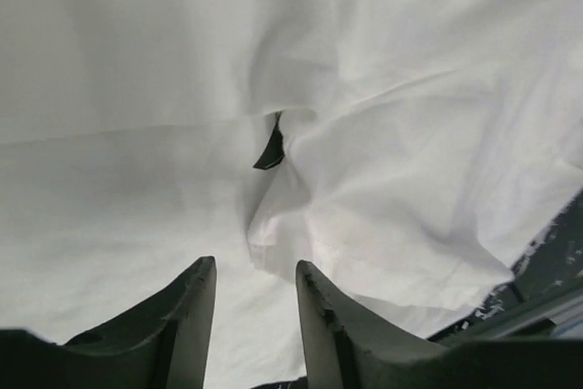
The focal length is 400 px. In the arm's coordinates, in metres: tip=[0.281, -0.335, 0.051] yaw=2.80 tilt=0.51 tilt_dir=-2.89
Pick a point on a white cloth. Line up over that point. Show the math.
White cloth: at (426, 86)
Spot straight below the gripper: (220, 215)
Gap right in the image ≈ 0.100 m
Gap up in the image ≈ 0.048 m
Image right, in the arm's axes = (cos(yaw), sin(yaw)) = (cos(2.80), sin(2.80)) = (-0.942, 0.335)
Image up, in the arm's axes = (-sin(yaw), cos(yaw)) = (-0.335, -0.942)
Move = gap right · image right + gap up · image up = 0.100 · (-0.942, 0.335) + 0.048 · (-0.335, -0.942) = (-0.110, -0.012) m
New position = tip + move = (0.281, -0.335) + (-0.110, -0.012) = (0.171, -0.347) m
Length of the move = √((-0.110)² + (-0.012)²) = 0.111 m
Lined up before moving (within 0.02 m)? 0.111 ≥ 0.02, so no
